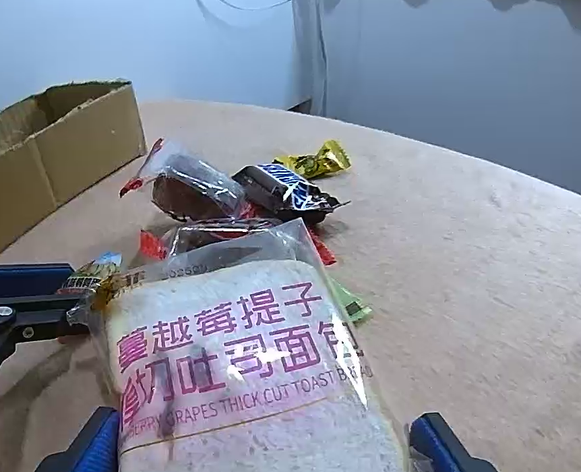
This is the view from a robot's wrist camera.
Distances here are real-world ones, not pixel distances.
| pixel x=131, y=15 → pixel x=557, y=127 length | 64.2 centimeters. |
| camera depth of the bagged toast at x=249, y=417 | 9.8 centimeters. |
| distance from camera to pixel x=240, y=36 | 62.1 centimeters. |
